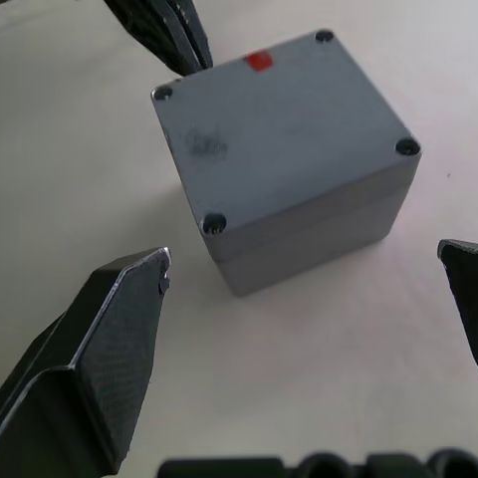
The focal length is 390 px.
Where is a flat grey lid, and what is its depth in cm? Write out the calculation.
Position in the image: (277, 133)
Opposite edges: (176, 166), (377, 90)
Size in the image = √((377 − 176)² + (166 − 90)²) = 215 px
True size ≈ 7.2 cm
Depth = focal length × true size ÷ size in the image = 390 × 7.2 ÷ 215 = 13.1 cm
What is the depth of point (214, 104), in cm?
13.7
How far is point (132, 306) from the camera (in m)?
0.078
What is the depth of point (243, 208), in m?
0.116
